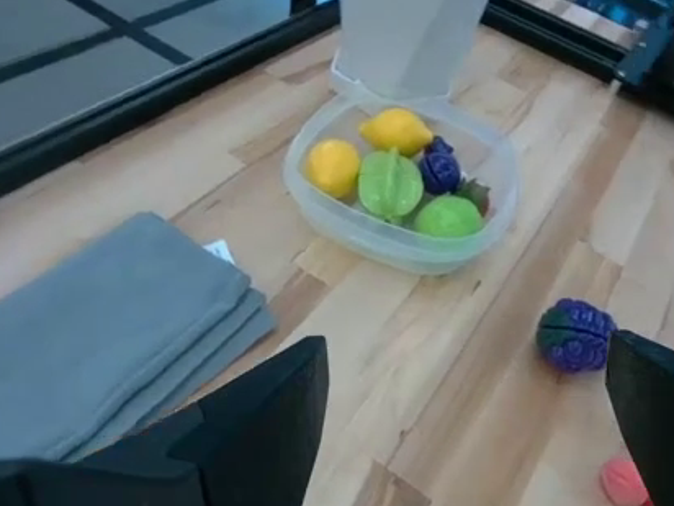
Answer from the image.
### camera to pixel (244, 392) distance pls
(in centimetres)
~8.0 centimetres.

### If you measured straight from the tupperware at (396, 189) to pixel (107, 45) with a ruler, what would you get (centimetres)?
~198.0 centimetres.

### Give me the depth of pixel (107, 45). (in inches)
~80.2 inches.

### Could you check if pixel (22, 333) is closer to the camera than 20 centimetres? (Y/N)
N.

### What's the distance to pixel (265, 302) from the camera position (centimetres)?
~36.6 centimetres.

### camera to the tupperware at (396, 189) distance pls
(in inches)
~15.4 inches.

